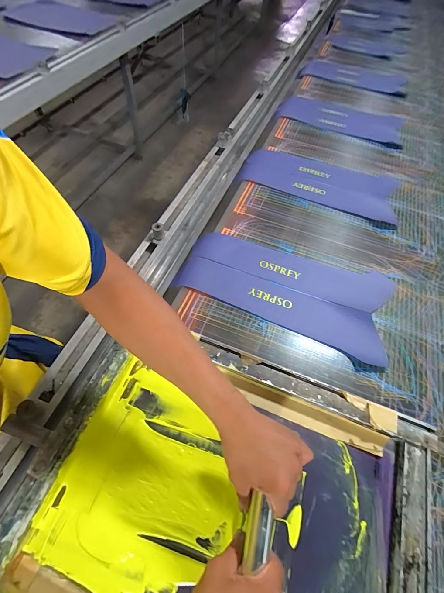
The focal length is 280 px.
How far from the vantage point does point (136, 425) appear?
0.45 m

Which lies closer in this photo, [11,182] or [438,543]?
[11,182]

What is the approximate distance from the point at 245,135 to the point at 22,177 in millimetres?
878

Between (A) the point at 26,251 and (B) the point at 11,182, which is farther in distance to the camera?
(A) the point at 26,251

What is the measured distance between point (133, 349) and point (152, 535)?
0.26m

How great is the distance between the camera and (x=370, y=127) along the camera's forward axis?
1001mm

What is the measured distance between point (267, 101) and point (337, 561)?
1315 mm

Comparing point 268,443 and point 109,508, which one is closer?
point 268,443

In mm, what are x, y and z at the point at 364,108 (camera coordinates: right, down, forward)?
(558, -736, 1091)

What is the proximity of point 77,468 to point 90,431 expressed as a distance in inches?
1.95

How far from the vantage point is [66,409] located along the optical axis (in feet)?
1.41

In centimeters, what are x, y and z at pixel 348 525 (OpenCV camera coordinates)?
(17.7, 32.2, 39.1)

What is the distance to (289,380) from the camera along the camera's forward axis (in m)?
0.47

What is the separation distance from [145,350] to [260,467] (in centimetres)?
18.3

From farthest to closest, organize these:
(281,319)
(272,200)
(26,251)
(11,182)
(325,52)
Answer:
(325,52) > (272,200) > (281,319) > (26,251) > (11,182)

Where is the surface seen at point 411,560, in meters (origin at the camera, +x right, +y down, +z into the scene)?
(0.243, 0.338, 0.356)

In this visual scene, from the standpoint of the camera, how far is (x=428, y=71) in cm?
131.1

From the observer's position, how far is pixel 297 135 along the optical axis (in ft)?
3.17

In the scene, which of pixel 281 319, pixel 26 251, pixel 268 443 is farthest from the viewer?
pixel 281 319

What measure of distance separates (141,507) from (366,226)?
759 millimetres

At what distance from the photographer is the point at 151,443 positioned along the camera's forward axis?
0.43m

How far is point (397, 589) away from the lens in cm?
34.6

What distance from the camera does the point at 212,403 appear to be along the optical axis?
32.4 centimetres
